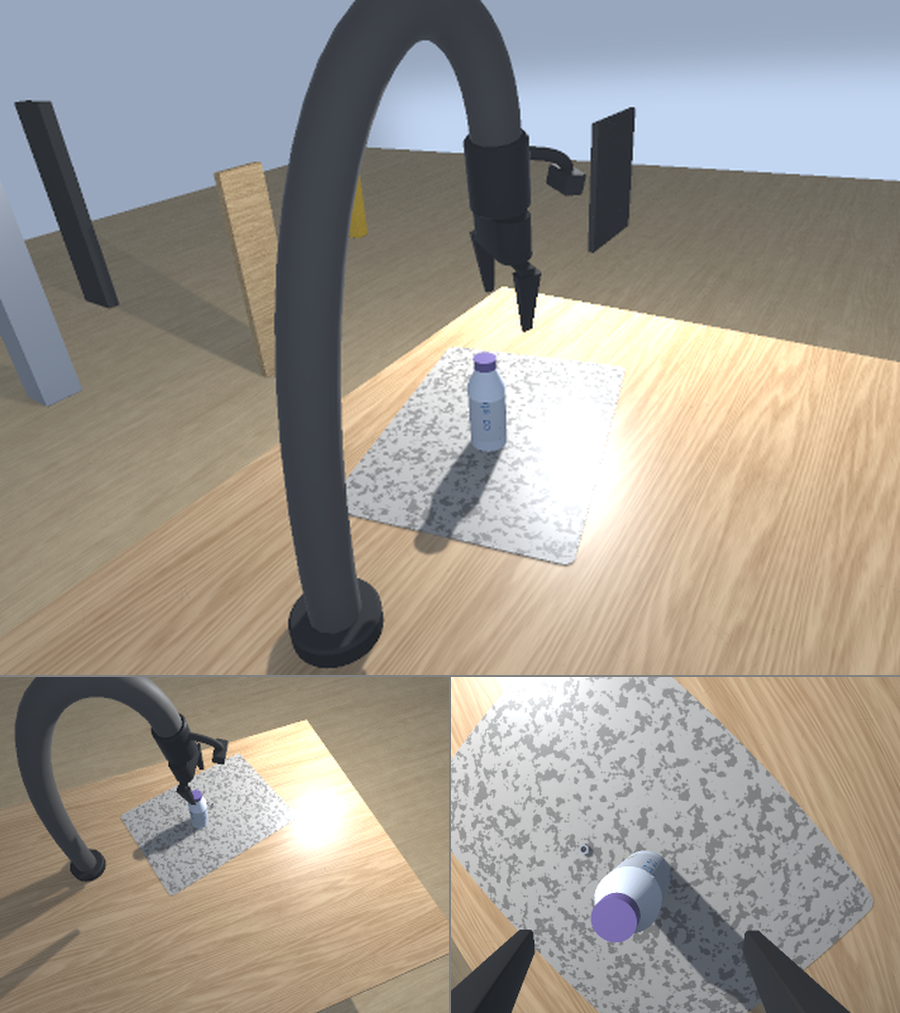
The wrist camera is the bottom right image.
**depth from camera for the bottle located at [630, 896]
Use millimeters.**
Its depth is about 239mm.

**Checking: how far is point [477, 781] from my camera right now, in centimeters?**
35cm or so.

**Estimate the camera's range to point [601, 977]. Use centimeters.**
Somewhere near 37cm.

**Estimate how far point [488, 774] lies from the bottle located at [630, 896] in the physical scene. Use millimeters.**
231mm or so.

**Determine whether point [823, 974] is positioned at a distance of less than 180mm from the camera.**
No.

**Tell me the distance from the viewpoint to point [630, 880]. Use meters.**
Its depth is about 0.25m.

